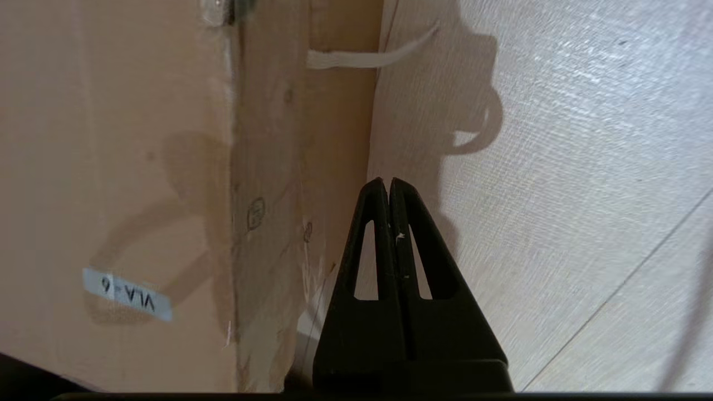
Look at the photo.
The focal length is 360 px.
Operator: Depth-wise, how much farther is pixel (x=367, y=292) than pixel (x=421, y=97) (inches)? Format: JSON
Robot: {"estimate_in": 3.0}
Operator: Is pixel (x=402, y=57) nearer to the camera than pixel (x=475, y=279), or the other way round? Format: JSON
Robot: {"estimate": "pixel (x=402, y=57)"}
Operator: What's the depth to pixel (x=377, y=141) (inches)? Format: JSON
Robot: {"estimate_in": 10.2}
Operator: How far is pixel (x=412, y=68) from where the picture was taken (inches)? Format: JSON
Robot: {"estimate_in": 9.0}
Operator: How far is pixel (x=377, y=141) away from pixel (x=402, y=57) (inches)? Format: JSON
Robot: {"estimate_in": 2.4}
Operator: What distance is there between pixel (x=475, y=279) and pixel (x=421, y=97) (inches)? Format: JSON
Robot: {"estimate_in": 6.3}
